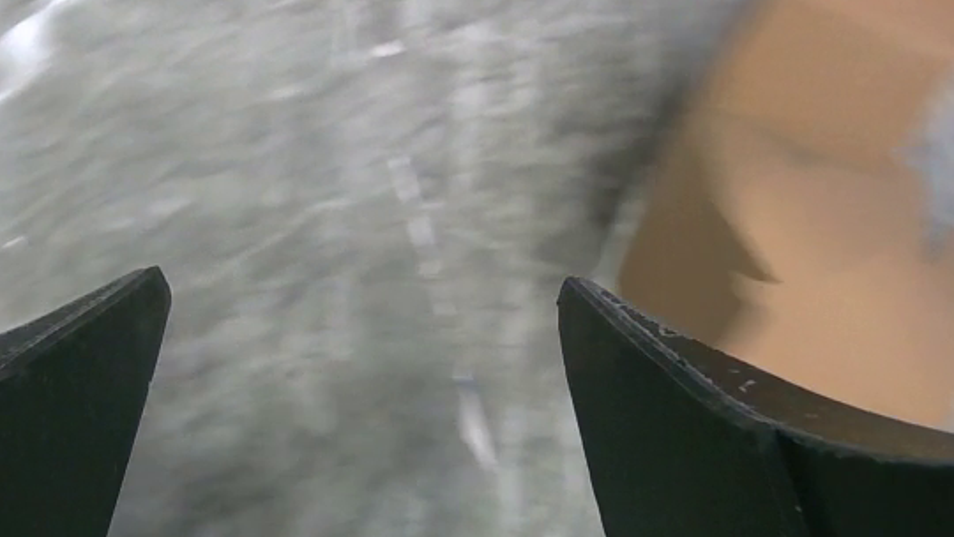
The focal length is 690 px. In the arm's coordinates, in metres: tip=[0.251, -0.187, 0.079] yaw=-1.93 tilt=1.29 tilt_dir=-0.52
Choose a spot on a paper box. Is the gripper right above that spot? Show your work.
Paper box: at (806, 75)
Going straight down, the gripper lands at: (254, 338)
Error right in the picture ≈ 0.140 m
Error up in the picture ≈ 0.082 m
Picture right, in the arm's axes = (cos(yaw), sin(yaw)) = (cos(-1.93), sin(-1.93)) = (-0.352, -0.936)
Picture up, in the arm's axes = (-sin(yaw), cos(yaw)) = (0.936, -0.352)
Move = error right × picture right + error up × picture up = 0.140 × (-0.352, -0.936) + 0.082 × (0.936, -0.352) = (0.027, -0.160) m
Goal = tip + move = (0.251, -0.187) + (0.027, -0.160) = (0.278, -0.347) m
Distance to move = √(0.027² + (-0.160)²) = 0.162 m
Lined up (within 0.02 m)? 0.162 ≥ 0.02, so no
